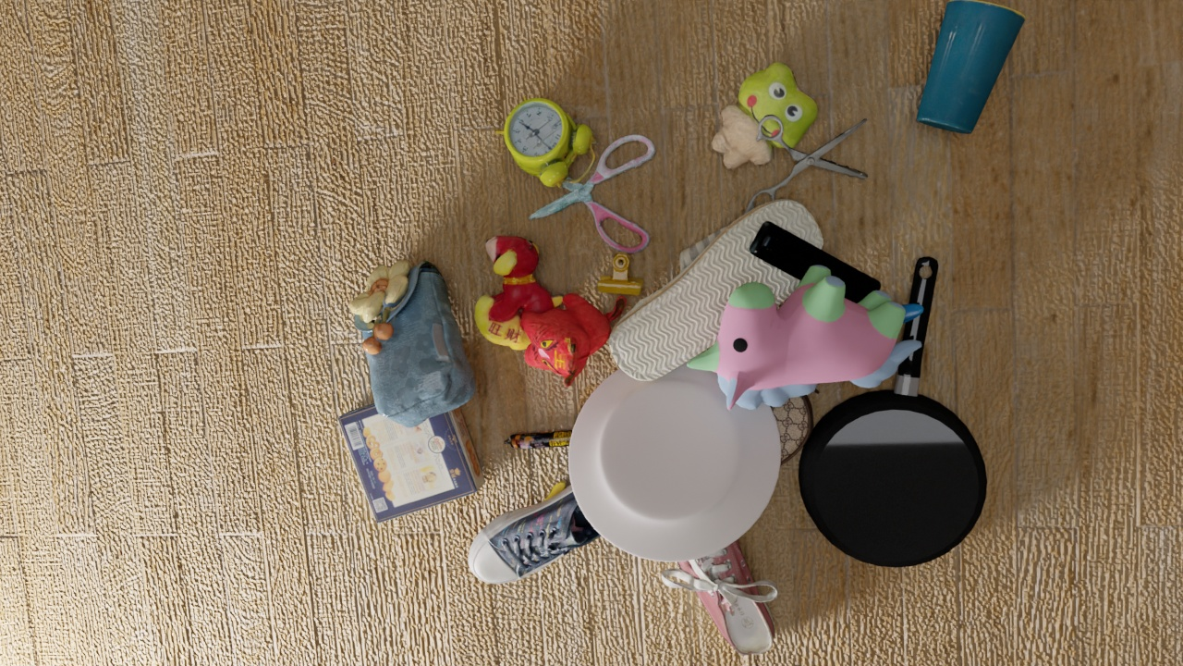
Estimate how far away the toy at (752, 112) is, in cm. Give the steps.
Edges: (724, 166), (813, 99)
Physical size parallel to the image plane: about 12.3 cm
Size in pixels = sqrt((813 - 724)^2 + (166 - 99)^2) = 111 px
Focal length: about 850 px
Depth = focal length * physical size / size in pixels = 850 * 12.3 / 111 = 94.2 cm
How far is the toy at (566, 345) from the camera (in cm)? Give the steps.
Edges: (521, 314), (621, 314)
Physical size parallel to the image plane: about 11.4 cm
Size in pixels = 621 - 521 = 100 px
Depth = focal length * physical size / size in pixels = 850 * 11.4 / 100 = 96.9 cm
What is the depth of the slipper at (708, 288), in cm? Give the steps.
Edges: (612, 357), (816, 221)
Physical size parallel to the image plane: about 27.8 cm
Size in pixels = sqrt((816 - 612)^2 + (357 - 221)^2) = 245 px
Depth = focal length * physical size / size in pixels = 850 * 27.8 / 245 = 96.4 cm
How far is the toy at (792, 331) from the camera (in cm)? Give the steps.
Edges: (692, 359), (922, 311)
Physical size parallel to the image plane: about 25.1 cm
Size in pixels = sqrt((922 - 692)^2 + (359 - 311)^2) = 235 px
Depth = focal length * physical size / size in pixels = 850 * 25.1 / 235 = 90.8 cm
